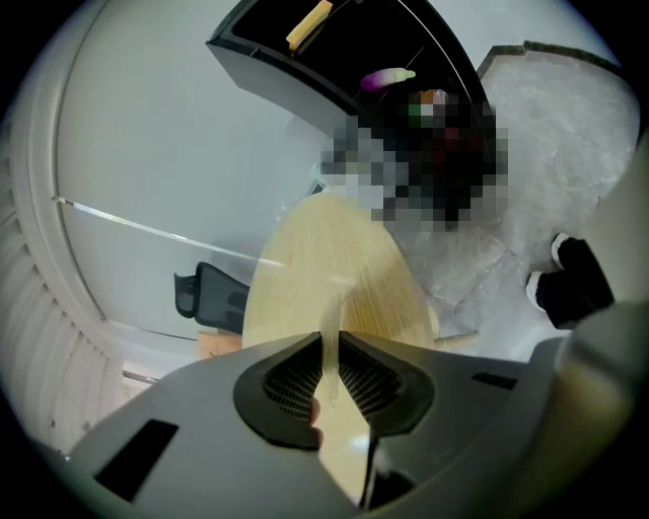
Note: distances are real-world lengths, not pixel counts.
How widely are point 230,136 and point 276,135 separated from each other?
0.245m

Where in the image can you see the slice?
(329,335)

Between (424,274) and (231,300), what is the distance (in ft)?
3.721

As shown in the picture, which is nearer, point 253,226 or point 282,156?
point 282,156

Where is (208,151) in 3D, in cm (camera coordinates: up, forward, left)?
(57.3, 60.3, 63.3)

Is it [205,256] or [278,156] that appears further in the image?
[205,256]

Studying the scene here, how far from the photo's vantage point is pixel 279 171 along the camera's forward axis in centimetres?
80.4

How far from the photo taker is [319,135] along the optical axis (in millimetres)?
732

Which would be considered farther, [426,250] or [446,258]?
[426,250]

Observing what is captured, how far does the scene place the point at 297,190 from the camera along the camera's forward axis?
0.902 m

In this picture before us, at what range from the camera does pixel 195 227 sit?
819 millimetres

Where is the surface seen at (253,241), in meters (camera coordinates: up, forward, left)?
(0.115, 1.024, 0.520)

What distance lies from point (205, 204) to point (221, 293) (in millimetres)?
562

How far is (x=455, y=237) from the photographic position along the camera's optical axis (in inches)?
24.01

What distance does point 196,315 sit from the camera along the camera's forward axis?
2.825 ft

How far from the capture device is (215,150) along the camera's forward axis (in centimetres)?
61.5

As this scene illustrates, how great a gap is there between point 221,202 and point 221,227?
0.174m

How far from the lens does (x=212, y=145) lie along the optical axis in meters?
0.593
